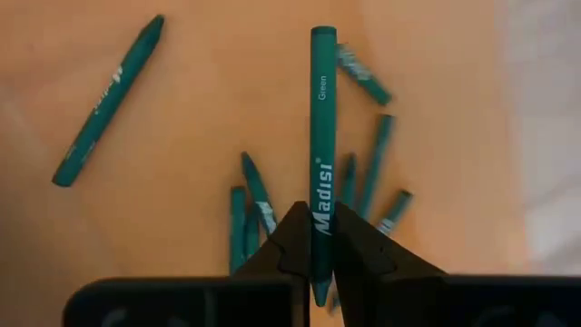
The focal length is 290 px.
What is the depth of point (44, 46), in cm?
12.5
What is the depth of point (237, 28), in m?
0.138
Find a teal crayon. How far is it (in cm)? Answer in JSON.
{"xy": [140, 51], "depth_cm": 12.9}
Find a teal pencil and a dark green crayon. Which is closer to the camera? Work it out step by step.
Teal pencil: at (386, 121), depth ≈ 15.9 cm
Dark green crayon: at (323, 33), depth ≈ 8.4 cm
Depths: 8.4 < 15.9
Answer: dark green crayon
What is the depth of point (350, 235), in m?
0.078
